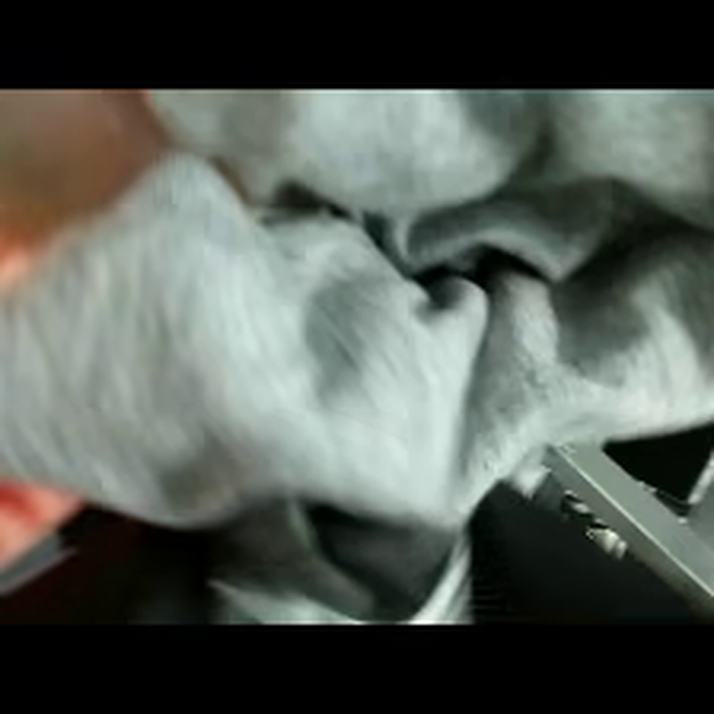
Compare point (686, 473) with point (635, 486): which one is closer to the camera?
point (635, 486)

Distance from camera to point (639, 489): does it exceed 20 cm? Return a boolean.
True

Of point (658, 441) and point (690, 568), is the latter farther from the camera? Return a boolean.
False

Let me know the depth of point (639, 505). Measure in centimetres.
39.7

